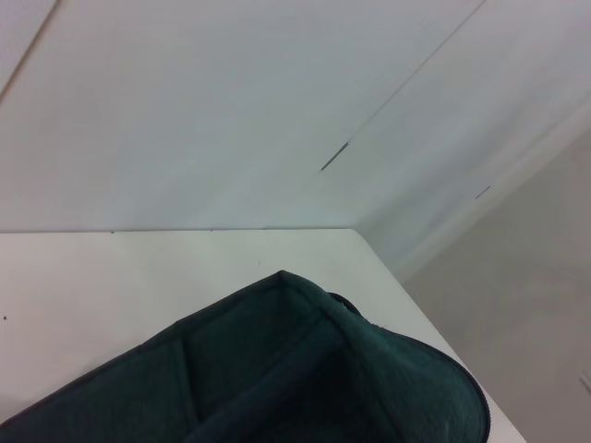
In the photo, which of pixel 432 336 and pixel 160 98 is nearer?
pixel 160 98

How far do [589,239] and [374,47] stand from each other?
3.644ft

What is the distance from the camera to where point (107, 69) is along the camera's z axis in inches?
12.97

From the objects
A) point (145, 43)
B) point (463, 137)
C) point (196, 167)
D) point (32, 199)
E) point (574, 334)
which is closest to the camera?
point (145, 43)

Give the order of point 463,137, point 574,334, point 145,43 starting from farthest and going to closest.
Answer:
point 574,334 → point 463,137 → point 145,43

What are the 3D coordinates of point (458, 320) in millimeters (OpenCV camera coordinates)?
(456, 263, 1531)

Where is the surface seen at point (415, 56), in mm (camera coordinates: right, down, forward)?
(117, -156, 527)

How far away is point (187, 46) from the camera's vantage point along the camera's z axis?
0.350 meters

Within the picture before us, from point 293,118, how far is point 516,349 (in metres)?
1.192

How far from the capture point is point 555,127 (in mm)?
1105

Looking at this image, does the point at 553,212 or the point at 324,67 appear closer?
the point at 324,67

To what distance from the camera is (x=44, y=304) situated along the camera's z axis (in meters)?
0.384

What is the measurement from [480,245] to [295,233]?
900 millimetres

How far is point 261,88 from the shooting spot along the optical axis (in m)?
0.431

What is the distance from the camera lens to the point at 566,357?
1.390 meters

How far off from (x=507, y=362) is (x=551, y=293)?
0.696 feet

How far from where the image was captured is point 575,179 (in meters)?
1.368

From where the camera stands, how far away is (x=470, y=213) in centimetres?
135.3

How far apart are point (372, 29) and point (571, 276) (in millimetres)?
1154

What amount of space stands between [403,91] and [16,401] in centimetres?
44.1

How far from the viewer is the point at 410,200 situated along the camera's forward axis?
3.149ft

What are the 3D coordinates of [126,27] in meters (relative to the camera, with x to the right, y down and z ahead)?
(-0.090, -0.108, 0.312)
